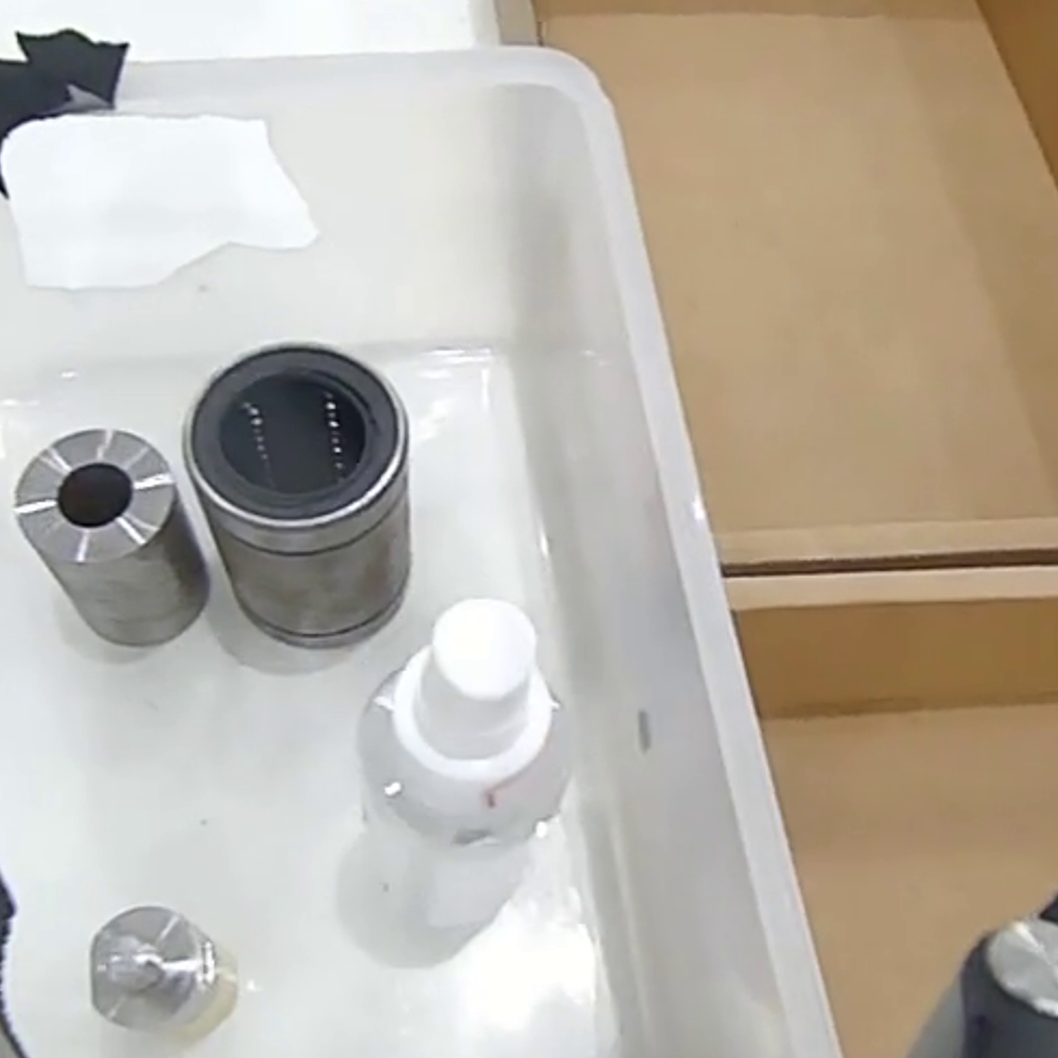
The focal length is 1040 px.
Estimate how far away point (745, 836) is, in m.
0.182
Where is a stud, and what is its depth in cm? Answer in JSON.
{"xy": [154, 970], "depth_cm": 21.3}
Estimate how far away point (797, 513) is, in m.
0.320
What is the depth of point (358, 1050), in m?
0.256
